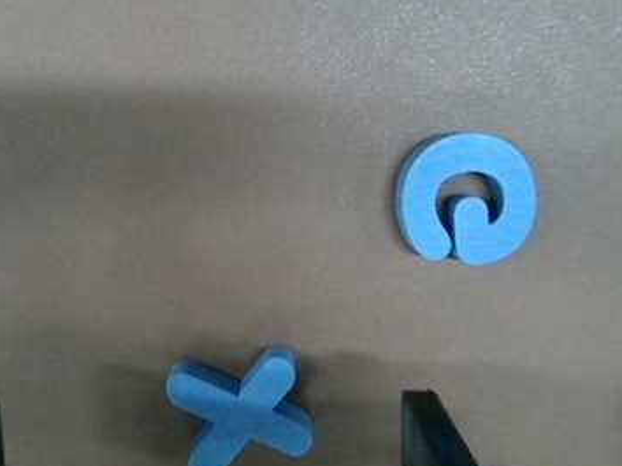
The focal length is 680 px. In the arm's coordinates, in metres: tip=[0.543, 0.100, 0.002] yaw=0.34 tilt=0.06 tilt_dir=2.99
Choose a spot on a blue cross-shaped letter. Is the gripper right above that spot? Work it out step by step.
Blue cross-shaped letter: at (246, 410)
Spot straight below the gripper: (203, 405)
Error right in the image ≈ 0.010 m
Error up in the image ≈ -0.001 m
Image right, in the arm's axes = (cos(yaw), sin(yaw)) = (cos(0.34), sin(0.34)) = (0.943, 0.333)
Image up, in the arm's axes = (-sin(yaw), cos(yaw)) = (-0.333, 0.943)
Move = error right · image right + error up · image up = 0.010 · (0.943, 0.333) + (-0.001) · (-0.333, 0.943) = (0.010, 0.002) m
Goal = tip + move = (0.543, 0.100) + (0.010, 0.002) = (0.553, 0.102) m
Distance to move = √(0.010² + 0.002²) = 0.010 m
Lined up (within 0.02 m)? 0.010 < 0.02, so yes
